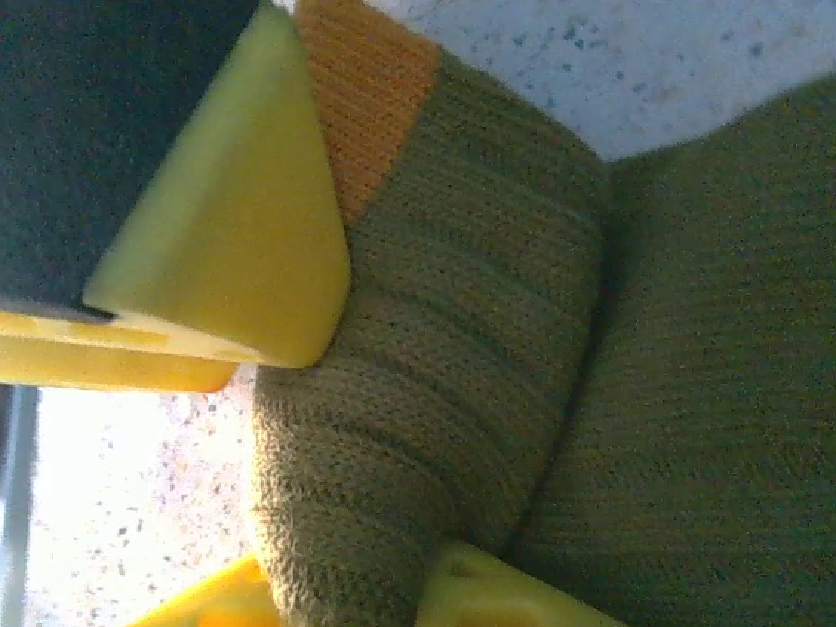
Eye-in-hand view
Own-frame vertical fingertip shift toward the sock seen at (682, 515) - Up.
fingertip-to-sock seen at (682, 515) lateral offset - 43 mm right.
